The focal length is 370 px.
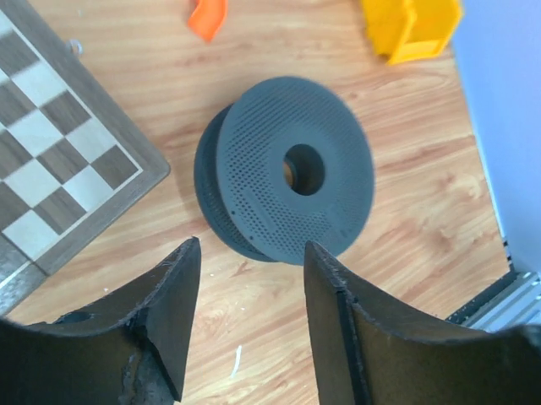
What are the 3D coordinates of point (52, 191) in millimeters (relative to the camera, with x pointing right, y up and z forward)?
(-184, 10, 300)

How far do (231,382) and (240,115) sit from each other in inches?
11.12

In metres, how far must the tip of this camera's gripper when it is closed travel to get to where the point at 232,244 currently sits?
0.252

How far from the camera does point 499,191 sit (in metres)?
0.736

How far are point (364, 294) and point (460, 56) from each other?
729 mm

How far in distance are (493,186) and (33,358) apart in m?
0.834

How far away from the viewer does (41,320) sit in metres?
0.308

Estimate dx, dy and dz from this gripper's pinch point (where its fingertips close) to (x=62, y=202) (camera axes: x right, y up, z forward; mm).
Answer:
(-169, 19, 154)

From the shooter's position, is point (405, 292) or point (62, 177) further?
point (405, 292)

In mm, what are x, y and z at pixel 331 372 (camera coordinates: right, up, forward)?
(17, -47, 100)

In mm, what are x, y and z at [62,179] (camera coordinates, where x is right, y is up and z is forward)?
(-178, 20, 304)

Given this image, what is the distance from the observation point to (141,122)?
0.367 metres

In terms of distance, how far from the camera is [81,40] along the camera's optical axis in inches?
13.59

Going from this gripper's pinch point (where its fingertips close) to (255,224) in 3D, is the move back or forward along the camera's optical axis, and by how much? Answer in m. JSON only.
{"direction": "forward", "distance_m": 0.200}

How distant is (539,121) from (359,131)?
0.429 m

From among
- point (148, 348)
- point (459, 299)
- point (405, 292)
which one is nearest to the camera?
point (148, 348)

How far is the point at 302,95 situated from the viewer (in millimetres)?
390

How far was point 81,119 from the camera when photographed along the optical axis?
317 mm

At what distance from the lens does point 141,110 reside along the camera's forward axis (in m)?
0.369

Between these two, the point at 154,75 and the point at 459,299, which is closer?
the point at 154,75

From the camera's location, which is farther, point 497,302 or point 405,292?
point 497,302

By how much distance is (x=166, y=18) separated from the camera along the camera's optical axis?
391mm

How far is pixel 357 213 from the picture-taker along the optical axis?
41.7 centimetres

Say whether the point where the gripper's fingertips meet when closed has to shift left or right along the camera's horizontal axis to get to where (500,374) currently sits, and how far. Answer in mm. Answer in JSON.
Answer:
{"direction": "right", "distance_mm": 33}

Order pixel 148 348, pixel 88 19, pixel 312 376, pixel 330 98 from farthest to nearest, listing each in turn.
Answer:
pixel 312 376 → pixel 330 98 → pixel 88 19 → pixel 148 348

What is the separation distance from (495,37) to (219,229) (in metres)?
0.624

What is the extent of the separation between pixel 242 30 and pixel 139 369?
1.444 ft
